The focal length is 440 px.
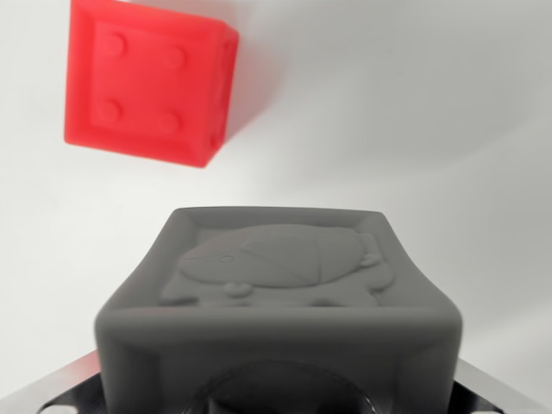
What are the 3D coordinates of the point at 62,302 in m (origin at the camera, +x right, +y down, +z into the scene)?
(-0.124, 0.053, 0.248)

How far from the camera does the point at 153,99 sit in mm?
163

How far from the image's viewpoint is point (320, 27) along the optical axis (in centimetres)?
20.2

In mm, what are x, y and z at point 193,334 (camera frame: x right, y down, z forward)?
(-14, 20, 70)

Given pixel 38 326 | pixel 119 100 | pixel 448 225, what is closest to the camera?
pixel 119 100

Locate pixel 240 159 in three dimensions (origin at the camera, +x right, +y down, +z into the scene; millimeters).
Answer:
(-22, -25, 222)

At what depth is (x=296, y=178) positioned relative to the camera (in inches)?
8.84

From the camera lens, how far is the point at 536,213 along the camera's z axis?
229mm

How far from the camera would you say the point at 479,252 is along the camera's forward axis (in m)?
0.24

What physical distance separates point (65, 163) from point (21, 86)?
0.133 feet

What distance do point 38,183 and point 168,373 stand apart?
0.19 m

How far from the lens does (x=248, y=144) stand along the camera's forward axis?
0.22m

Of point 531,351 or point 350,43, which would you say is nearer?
point 350,43

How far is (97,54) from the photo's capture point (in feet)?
0.52

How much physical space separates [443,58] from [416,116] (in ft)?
0.10

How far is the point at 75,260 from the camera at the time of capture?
0.788 ft

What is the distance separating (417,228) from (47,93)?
0.20m

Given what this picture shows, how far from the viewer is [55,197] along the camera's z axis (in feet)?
0.75

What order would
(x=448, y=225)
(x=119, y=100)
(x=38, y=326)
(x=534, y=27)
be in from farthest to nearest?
1. (x=38, y=326)
2. (x=448, y=225)
3. (x=534, y=27)
4. (x=119, y=100)

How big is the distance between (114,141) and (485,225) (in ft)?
0.61

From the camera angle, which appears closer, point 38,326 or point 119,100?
point 119,100

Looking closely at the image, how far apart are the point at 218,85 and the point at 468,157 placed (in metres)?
0.13

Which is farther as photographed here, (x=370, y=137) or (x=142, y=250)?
(x=142, y=250)
